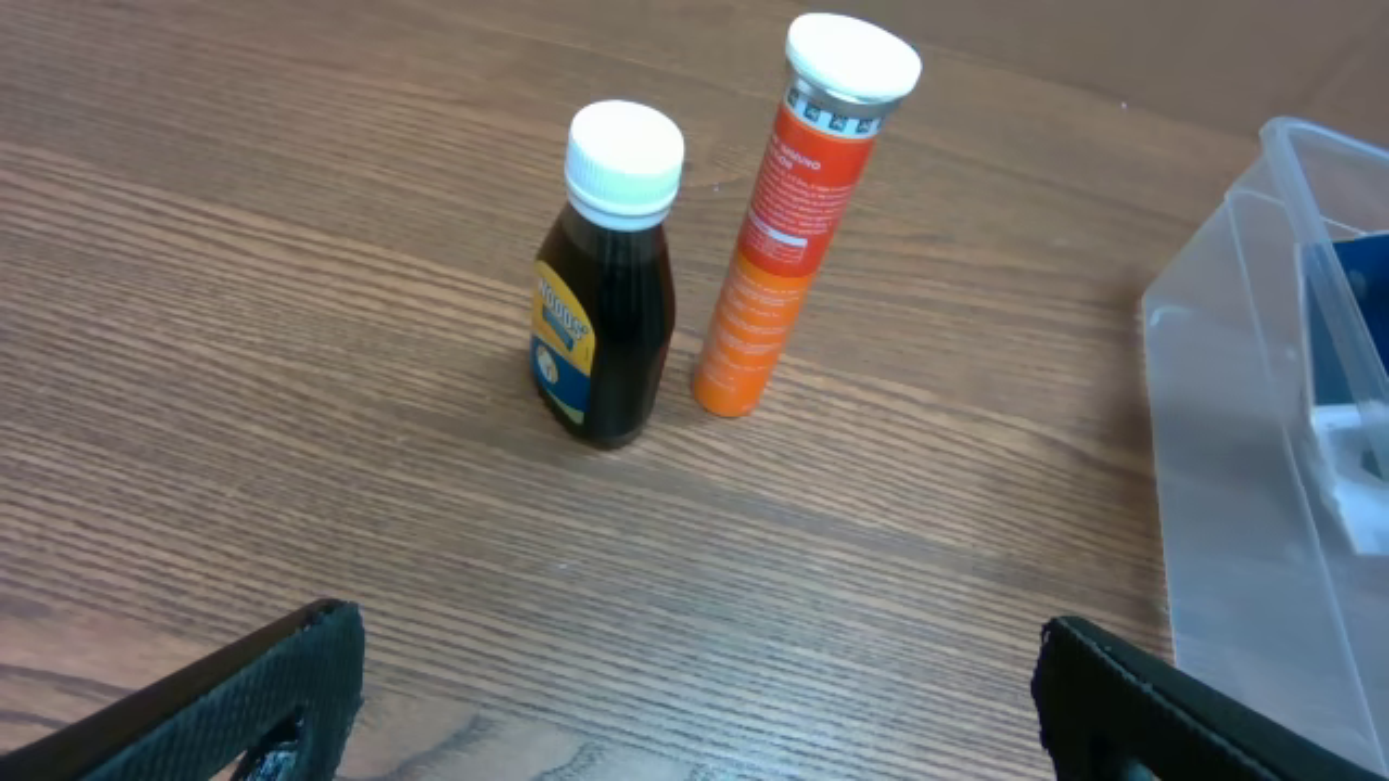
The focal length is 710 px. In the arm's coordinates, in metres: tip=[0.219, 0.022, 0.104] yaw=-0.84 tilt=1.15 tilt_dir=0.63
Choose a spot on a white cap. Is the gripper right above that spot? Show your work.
White cap: pixel (854, 59)
Where the gripper would land: below the picture
Gap right in the picture ~ 0.034 m
Gap up in the picture ~ 0.137 m
Picture right, in the arm's axes = (cos(yaw), sin(yaw)) = (cos(-0.84), sin(-0.84)) = (0.667, -0.745)
Picture up, in the arm's axes = (-sin(yaw), cos(yaw)) = (0.745, 0.667)
Move = gap right * picture right + gap up * picture up = 0.034 * (0.667, -0.745) + 0.137 * (0.745, 0.667) = (0.125, 0.066) m
New position = tip + move = (0.219, 0.022) + (0.125, 0.066) = (0.344, 0.088) m
Length of the move = sqrt(0.125**2 + 0.066**2) = 0.141 m
Lined up (within 0.02 m)? 0.141 >= 0.02, so no
